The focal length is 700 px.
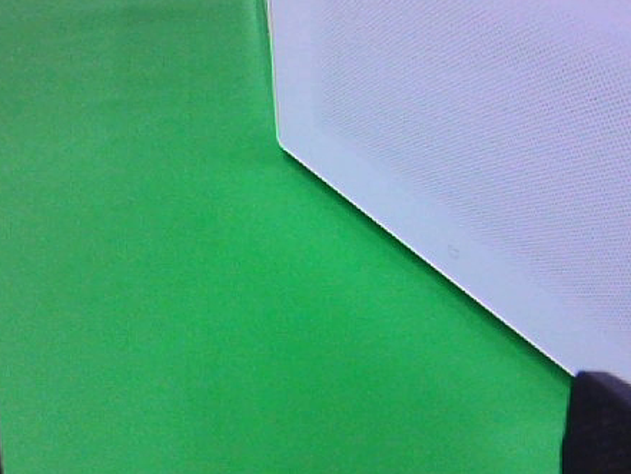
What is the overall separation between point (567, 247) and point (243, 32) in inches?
15.64

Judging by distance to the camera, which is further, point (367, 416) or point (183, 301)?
point (183, 301)

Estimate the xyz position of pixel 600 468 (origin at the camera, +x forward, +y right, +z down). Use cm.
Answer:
(11.1, 4.4, 3.6)

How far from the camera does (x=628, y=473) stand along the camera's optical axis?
0.104 meters

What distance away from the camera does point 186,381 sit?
0.419 metres

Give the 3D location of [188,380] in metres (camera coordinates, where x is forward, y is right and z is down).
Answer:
(0.419, -0.076, 0.086)

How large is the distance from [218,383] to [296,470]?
0.234ft

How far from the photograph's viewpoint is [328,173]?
500 millimetres

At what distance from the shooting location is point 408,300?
0.451 meters

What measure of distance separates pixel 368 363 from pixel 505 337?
8.5cm

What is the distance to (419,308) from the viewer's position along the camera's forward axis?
1.466ft

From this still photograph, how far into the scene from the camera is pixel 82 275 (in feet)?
1.548

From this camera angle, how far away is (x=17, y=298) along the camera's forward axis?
461 millimetres

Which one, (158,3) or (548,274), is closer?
(548,274)

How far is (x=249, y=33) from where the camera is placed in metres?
0.646

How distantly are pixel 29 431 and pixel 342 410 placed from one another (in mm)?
180

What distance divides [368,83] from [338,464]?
214 millimetres

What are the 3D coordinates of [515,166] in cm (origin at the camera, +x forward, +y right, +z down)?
(35.4, 9.8, -3.5)

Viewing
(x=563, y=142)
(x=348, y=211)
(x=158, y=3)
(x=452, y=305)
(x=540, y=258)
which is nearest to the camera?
(x=563, y=142)

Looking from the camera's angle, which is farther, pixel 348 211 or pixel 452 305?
pixel 348 211

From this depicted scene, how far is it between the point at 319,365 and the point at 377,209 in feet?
0.378

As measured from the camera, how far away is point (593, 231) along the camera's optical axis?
337mm

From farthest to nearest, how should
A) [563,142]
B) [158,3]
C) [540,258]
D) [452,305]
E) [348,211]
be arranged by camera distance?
[158,3], [348,211], [452,305], [540,258], [563,142]
